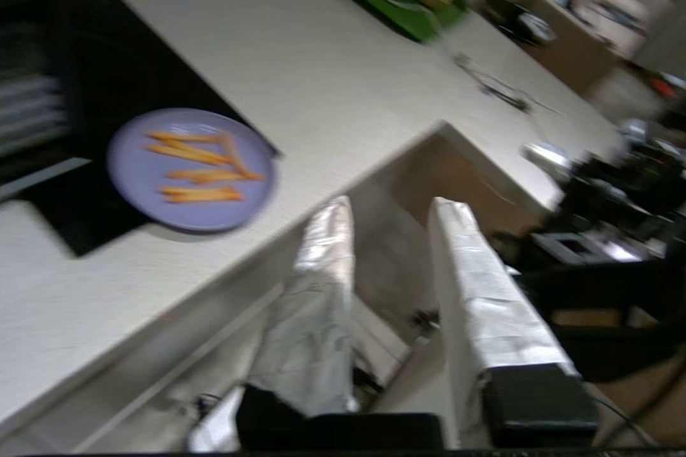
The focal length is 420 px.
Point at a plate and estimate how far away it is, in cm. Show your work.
Pixel: (140, 167)
Endpoints: (109, 144), (270, 193)
Size in pixels = √((270 − 109)² + (193 − 144)²) = 168 px
True size ≈ 21.6 cm
Depth = focal length × true size ÷ size in pixels = 420 × 21.6 ÷ 168 = 54.0 cm
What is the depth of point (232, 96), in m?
0.669
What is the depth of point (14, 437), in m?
0.379
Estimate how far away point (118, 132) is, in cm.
55.6
